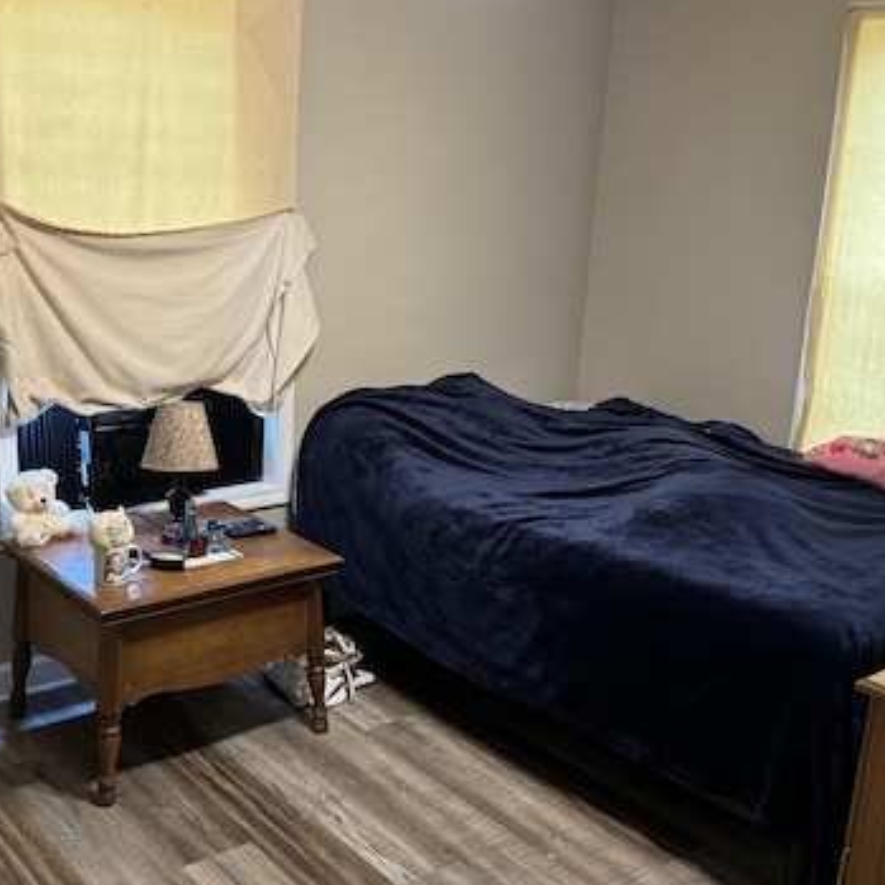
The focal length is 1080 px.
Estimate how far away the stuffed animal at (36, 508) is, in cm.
283.4
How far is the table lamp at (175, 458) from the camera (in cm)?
275.0
